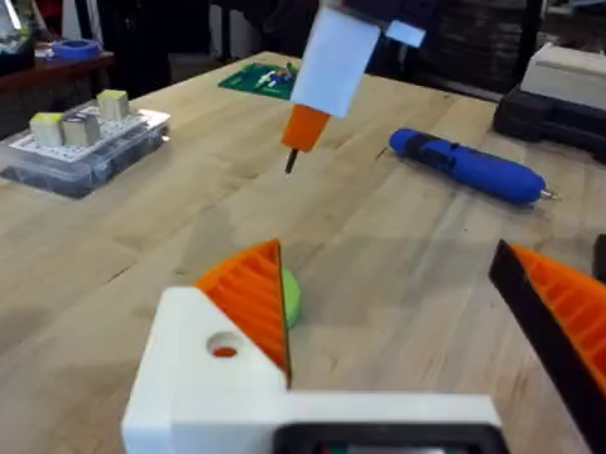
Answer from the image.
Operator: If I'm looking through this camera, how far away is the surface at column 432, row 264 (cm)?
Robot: 46.7 cm from the camera.
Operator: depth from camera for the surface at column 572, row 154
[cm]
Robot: Approximately 71.2 cm.
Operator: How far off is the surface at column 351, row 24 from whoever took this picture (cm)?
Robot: That's 23.3 cm.
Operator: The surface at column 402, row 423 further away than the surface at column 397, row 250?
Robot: No.
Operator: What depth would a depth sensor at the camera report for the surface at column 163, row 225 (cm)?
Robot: I'd say 48.5 cm.
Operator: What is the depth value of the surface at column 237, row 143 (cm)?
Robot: Close to 65.9 cm.
